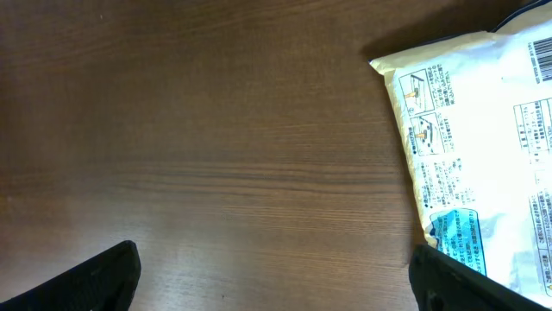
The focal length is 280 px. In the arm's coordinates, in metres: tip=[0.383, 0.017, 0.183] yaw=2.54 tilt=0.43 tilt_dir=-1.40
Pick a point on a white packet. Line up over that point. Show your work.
White packet: at (468, 82)
Spot straight below the gripper: (333, 167)
Offset right in the picture ≈ 0.098 m
Offset up in the picture ≈ 0.075 m
Picture right, in the arm's axes = (cos(yaw), sin(yaw)) = (cos(2.54), sin(2.54)) = (-0.824, 0.566)
Picture up, in the arm's axes = (-sin(yaw), cos(yaw)) = (-0.566, -0.824)
Move = offset right × picture right + offset up × picture up = 0.098 × (-0.824, 0.566) + 0.075 × (-0.566, -0.824) = (-0.123, -0.006) m
New position = tip + move = (0.383, 0.017) + (-0.123, -0.006) = (0.260, 0.011) m
Distance to move = √((-0.123)² + (-0.006)²) = 0.123 m
Lined up to begin with (within 0.02 m)? 0.123 ≥ 0.02, so no
